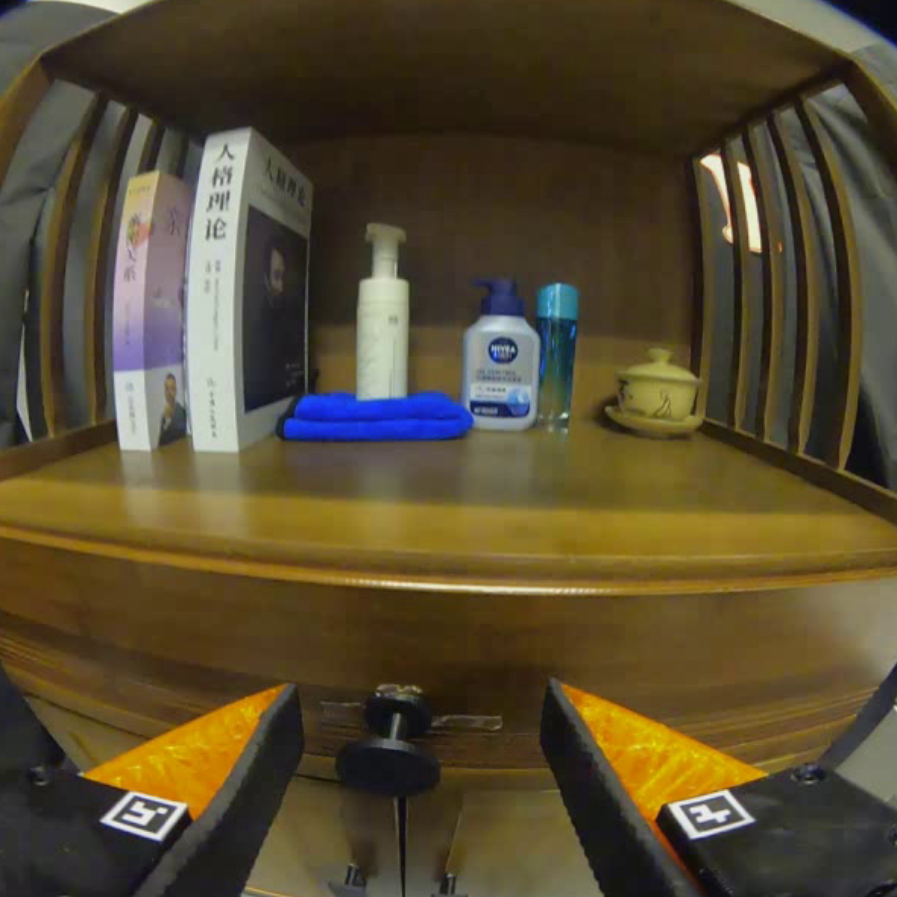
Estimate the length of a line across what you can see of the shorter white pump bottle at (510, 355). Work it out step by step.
Real size ~ 5.9 cm
Edges: (463, 353), (539, 357)
Size in pixels = sqrt((539 - 463)**2 + (357 - 353)**2) = 76 px
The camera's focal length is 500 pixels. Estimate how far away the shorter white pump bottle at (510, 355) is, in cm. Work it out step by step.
Distance from the camera = focal length * real size / size in pixels = 500 * 5.9 / 76 = 38.8 cm
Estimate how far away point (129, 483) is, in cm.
23.0
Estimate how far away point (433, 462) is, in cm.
27.6
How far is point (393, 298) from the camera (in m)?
0.38
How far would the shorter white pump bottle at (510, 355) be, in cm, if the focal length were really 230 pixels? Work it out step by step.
Distance from the camera = focal length * real size / size in pixels = 230 * 5.9 / 76 = 17.9 cm
